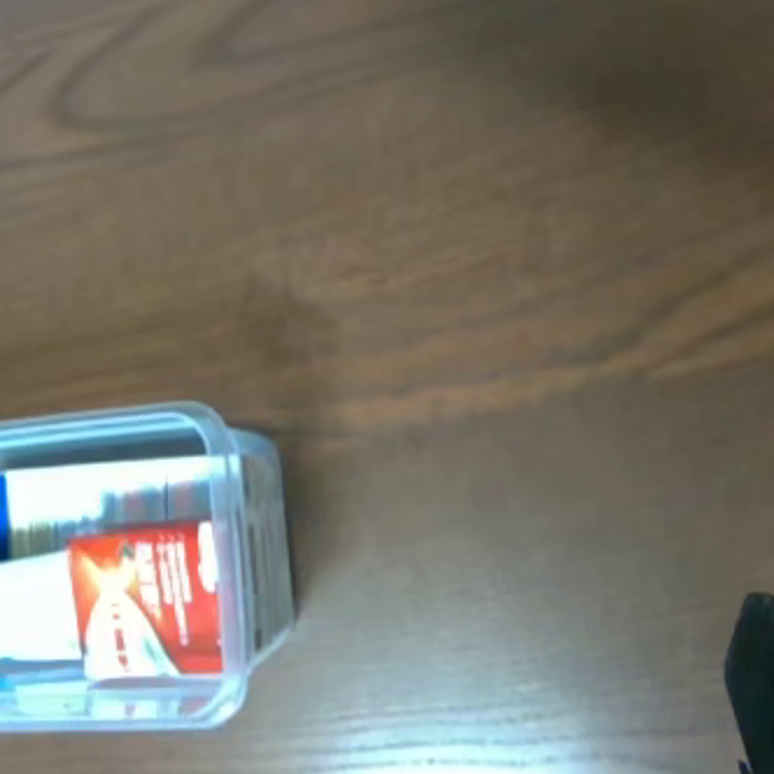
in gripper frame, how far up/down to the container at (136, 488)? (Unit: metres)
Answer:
0.141m down
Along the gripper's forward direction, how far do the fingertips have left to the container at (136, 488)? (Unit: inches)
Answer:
Approximately 10.1in
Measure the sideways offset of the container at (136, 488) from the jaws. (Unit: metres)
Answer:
0.113m left
